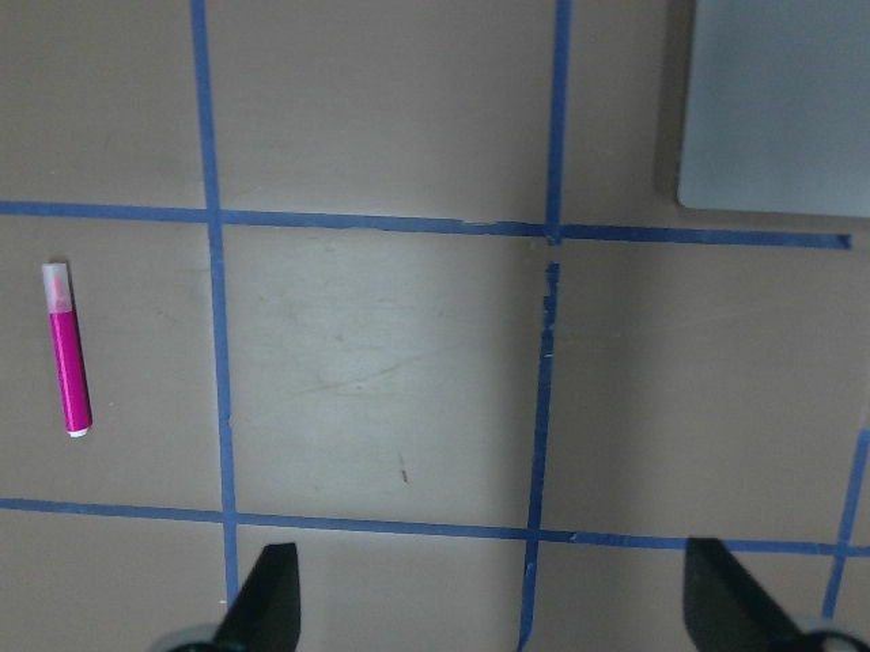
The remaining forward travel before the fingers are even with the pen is 29 centimetres.
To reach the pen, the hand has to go left.
